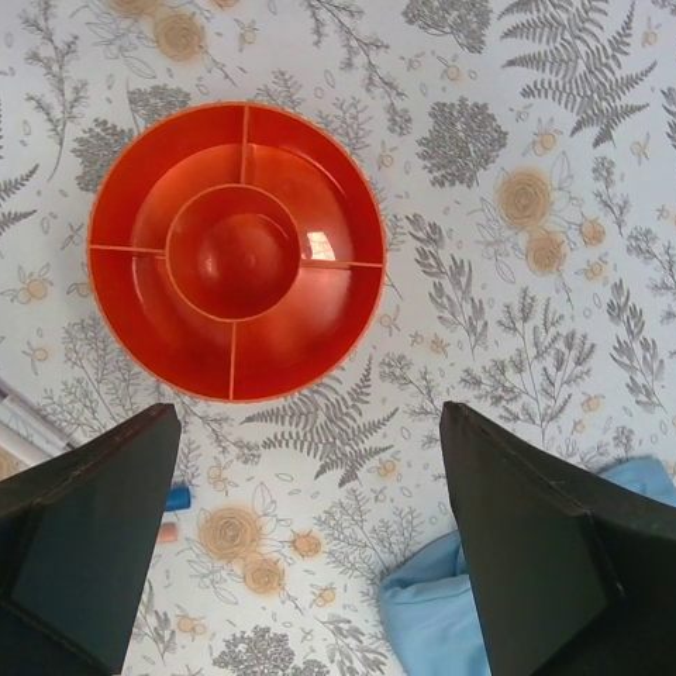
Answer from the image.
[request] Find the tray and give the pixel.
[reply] (x=272, y=341)
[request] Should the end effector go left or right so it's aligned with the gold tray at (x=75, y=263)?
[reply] No gold tray in view.
